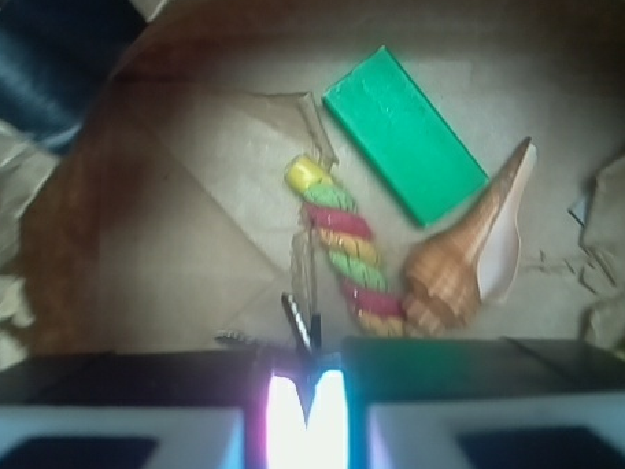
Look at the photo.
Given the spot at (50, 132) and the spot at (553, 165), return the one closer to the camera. The spot at (50, 132).
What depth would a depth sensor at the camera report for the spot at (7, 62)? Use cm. 7.8 centimetres.
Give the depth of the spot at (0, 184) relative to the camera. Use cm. 8.8 centimetres.
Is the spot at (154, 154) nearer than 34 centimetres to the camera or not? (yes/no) Yes.
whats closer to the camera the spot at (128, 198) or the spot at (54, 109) The spot at (54, 109).
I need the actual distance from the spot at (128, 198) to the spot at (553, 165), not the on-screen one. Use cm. 16.4 centimetres.
